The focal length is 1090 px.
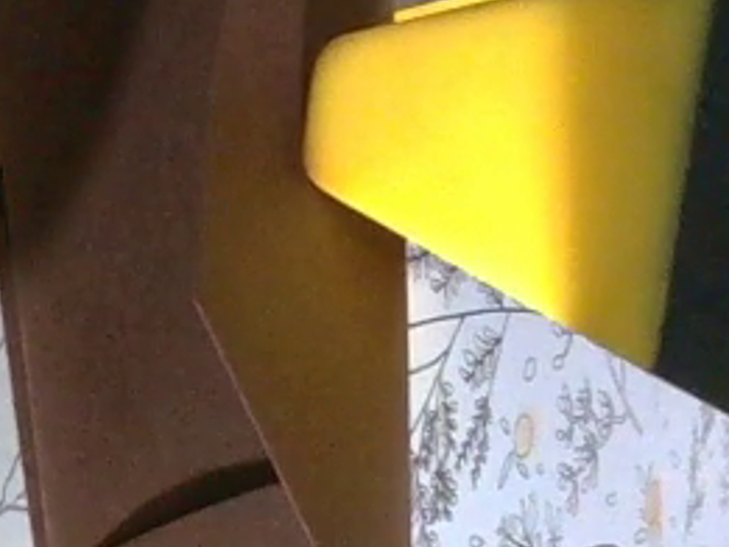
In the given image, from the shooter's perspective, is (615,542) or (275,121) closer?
(275,121)

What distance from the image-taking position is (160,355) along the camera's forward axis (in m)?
0.129

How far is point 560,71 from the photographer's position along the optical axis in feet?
0.309

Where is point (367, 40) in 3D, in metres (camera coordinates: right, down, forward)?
(0.000, -0.024, 0.110)

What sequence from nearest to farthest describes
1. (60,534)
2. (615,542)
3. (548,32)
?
(548,32) → (60,534) → (615,542)

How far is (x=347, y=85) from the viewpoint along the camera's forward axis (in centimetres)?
11.2

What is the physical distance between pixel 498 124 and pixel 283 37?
3.7cm

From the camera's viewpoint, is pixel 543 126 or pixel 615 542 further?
pixel 615 542

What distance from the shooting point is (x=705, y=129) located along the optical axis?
3.62 inches

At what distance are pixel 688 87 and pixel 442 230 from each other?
26mm

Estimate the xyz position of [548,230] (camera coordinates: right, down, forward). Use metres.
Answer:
(0.016, -0.004, 0.096)

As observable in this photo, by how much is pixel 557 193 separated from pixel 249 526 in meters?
0.068

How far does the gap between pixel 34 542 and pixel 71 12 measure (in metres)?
0.056

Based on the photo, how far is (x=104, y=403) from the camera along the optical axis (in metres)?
0.121

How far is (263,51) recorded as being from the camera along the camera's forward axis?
122mm

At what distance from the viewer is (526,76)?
9.6cm

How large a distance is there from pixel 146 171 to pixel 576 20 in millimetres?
56

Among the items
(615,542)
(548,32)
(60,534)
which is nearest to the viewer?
(548,32)

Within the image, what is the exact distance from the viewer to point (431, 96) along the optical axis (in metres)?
0.103

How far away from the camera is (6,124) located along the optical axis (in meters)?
0.109

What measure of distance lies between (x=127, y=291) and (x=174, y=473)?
23mm

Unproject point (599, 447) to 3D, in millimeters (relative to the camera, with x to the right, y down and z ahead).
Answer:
(56, 41, 263)

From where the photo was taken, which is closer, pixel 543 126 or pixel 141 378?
pixel 543 126
